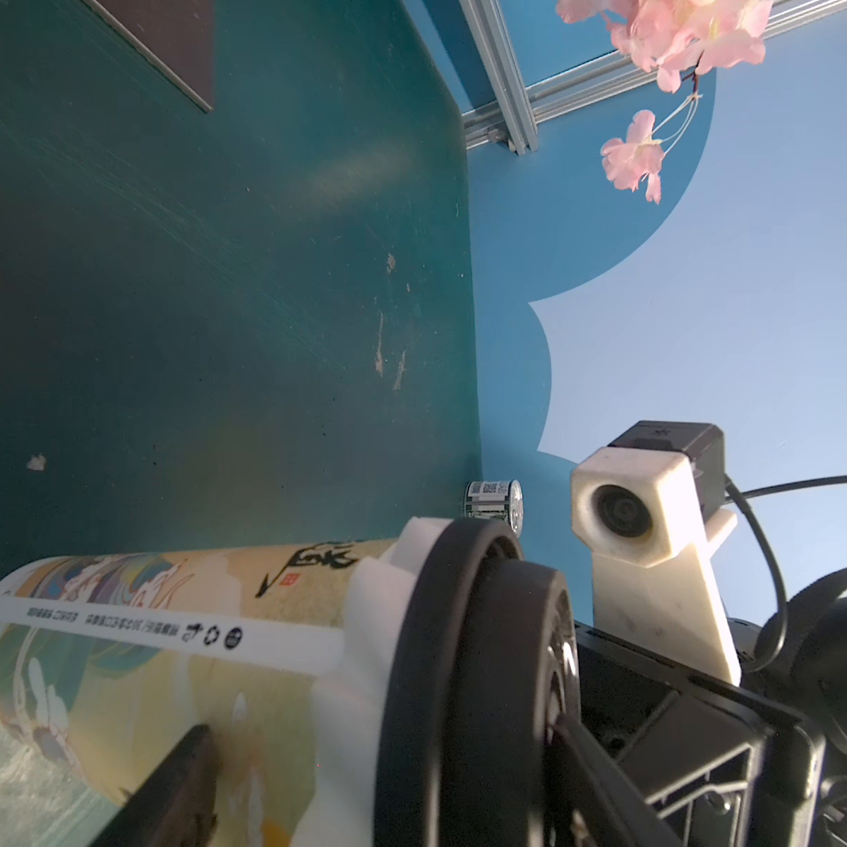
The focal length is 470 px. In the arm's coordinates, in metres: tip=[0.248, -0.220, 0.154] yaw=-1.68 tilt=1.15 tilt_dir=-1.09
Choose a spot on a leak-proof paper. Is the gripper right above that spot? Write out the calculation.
Leak-proof paper: pixel (372, 594)
Spot straight below the gripper: (12, 610)
Gap right in the image: about -0.010 m (as if seen from straight overhead; perspective puts the point's pixel right of the landing spot)
Gap up in the image: about 0.024 m
Image right, in the arm's axes = (cos(yaw), sin(yaw)) = (cos(-1.68), sin(-1.68)) = (-0.109, -0.994)
Image up, in the arm's axes = (-sin(yaw), cos(yaw)) = (0.994, -0.109)
Move = gap right * image right + gap up * image up = -0.010 * (-0.109, -0.994) + 0.024 * (0.994, -0.109) = (0.025, 0.007) m
Goal = tip + move = (0.248, -0.220) + (0.025, 0.007) = (0.273, -0.213) m
Distance to move = sqrt(0.025^2 + 0.007^2) = 0.026 m
Lined up (within 0.02 m)? 0.026 >= 0.02, so no
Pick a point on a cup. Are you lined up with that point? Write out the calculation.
Cup: pixel (149, 661)
Spot straight below the gripper: (12, 610)
Gap right in the image: about -0.017 m (as if seen from straight overhead; perspective puts the point's pixel right of the landing spot)
Gap up in the image: about 0.006 m (as if seen from straight overhead; perspective puts the point's pixel below the landing spot)
Image right, in the arm's axes = (cos(yaw), sin(yaw)) = (cos(-1.68), sin(-1.68)) = (-0.109, -0.994)
Image up, in the arm's axes = (-sin(yaw), cos(yaw)) = (0.994, -0.109)
Move = gap right * image right + gap up * image up = -0.017 * (-0.109, -0.994) + 0.006 * (0.994, -0.109) = (0.008, 0.016) m
Goal = tip + move = (0.248, -0.220) + (0.008, 0.016) = (0.256, -0.204) m
Distance to move = sqrt(0.008^2 + 0.016^2) = 0.018 m
Lined up (within 0.02 m)? 0.018 < 0.02, so yes
